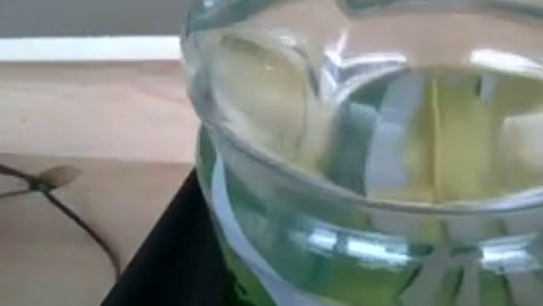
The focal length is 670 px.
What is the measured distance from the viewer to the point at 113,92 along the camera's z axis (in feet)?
2.254

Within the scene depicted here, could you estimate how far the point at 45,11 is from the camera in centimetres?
58.4

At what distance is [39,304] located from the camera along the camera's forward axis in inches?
21.28

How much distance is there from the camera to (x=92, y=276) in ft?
1.832

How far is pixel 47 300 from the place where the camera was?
21.31 inches

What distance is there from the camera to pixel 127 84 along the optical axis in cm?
67.5

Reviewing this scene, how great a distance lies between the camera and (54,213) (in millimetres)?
655

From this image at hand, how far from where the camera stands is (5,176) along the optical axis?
73.3 cm

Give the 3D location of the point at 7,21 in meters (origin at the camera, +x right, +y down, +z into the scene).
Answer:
(-0.210, -0.106, 0.577)

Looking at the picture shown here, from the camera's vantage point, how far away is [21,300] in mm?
548
